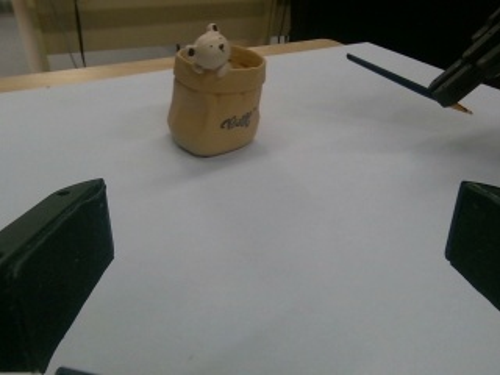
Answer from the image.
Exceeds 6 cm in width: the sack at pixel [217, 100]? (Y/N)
Y
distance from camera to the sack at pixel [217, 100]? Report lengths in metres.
0.270
